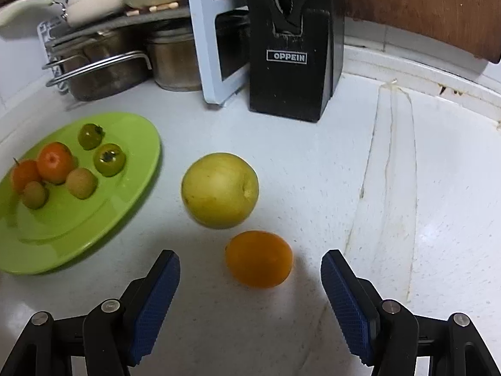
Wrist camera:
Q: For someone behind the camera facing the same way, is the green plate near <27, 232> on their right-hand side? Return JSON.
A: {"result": "no"}
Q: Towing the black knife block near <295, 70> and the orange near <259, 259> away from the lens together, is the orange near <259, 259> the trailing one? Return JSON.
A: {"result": "yes"}
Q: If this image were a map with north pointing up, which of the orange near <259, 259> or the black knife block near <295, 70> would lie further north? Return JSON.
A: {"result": "the black knife block"}
